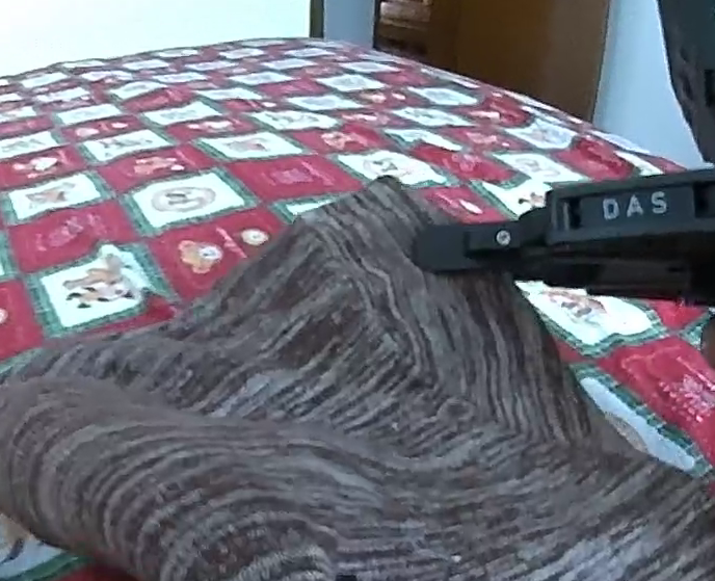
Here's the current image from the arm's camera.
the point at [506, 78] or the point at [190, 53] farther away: the point at [506, 78]
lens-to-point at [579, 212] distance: 185mm
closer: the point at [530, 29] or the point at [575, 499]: the point at [575, 499]
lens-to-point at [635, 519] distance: 175mm
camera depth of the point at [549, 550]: 158mm
